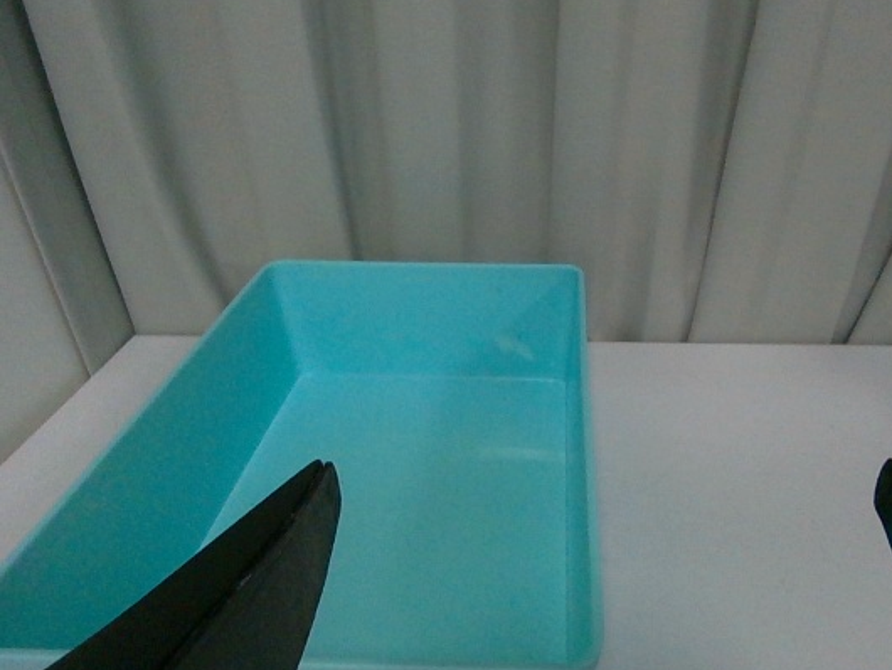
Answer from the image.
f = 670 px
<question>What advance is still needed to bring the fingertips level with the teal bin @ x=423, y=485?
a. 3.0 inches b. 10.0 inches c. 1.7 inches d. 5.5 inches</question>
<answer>b.</answer>
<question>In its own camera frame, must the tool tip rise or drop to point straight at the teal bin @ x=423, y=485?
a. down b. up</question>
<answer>a.</answer>
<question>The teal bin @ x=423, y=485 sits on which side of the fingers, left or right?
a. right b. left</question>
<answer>b.</answer>
